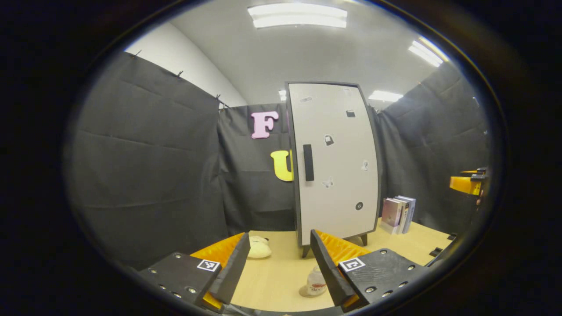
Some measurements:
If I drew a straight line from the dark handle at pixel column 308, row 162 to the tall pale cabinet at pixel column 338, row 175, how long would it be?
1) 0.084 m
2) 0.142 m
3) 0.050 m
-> 2)
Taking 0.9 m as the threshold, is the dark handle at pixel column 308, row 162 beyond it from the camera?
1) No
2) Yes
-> 1)
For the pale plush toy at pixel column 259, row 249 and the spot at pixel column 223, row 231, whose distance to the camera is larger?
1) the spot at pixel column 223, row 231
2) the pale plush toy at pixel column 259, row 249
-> 1)
